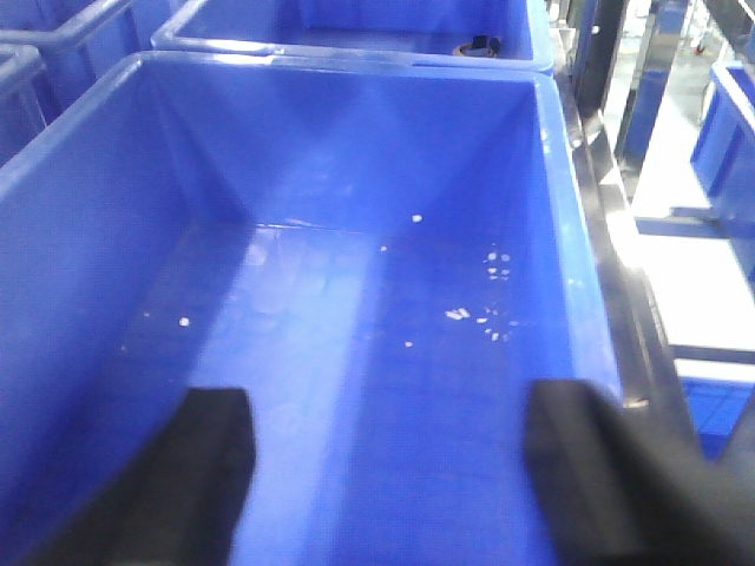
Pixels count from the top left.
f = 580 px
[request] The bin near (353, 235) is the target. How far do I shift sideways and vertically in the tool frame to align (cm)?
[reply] Left by 1.8 centimeters, then down by 10.6 centimeters
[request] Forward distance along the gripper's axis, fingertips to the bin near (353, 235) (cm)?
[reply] 43.6 centimeters
